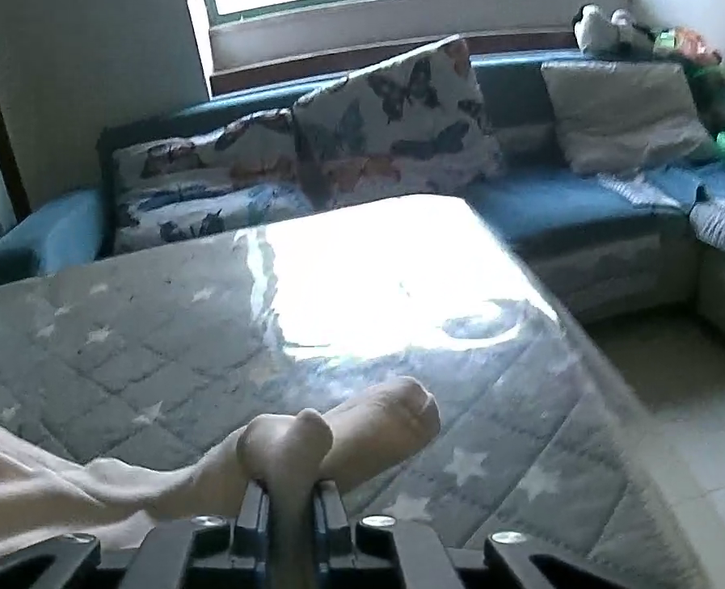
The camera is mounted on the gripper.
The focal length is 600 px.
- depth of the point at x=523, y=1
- approx. 2.53m
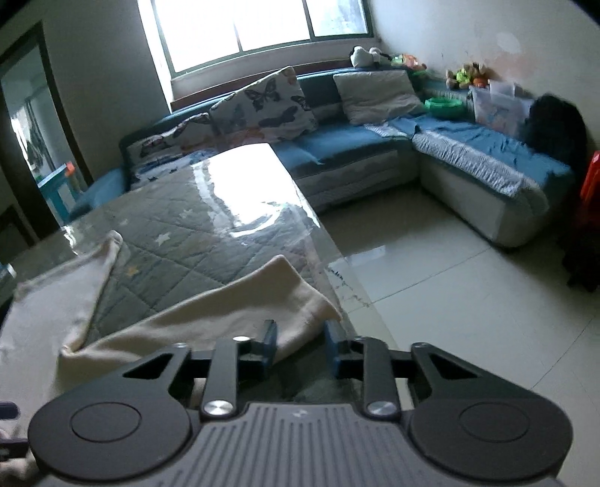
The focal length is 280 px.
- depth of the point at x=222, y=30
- approx. 1.81m
